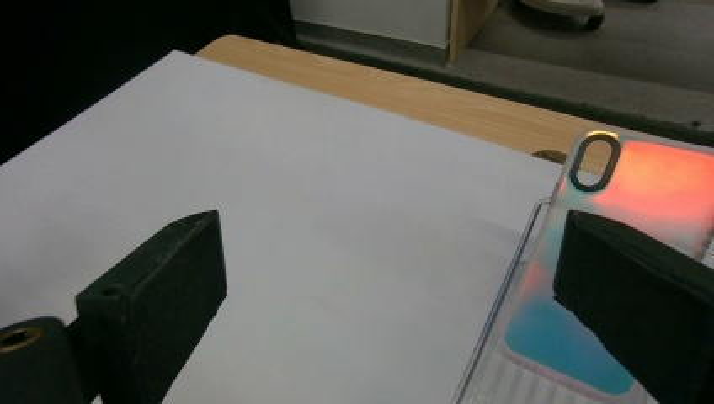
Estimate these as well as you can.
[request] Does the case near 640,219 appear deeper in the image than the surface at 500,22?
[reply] No
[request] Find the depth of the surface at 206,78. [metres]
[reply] Roughly 0.495 m
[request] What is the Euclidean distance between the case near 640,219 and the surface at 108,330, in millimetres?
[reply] Roughly 231 mm
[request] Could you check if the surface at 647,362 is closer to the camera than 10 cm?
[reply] Yes
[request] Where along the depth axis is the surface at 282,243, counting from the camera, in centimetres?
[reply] Roughly 31.4 cm
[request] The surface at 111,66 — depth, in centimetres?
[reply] Roughly 105.9 cm
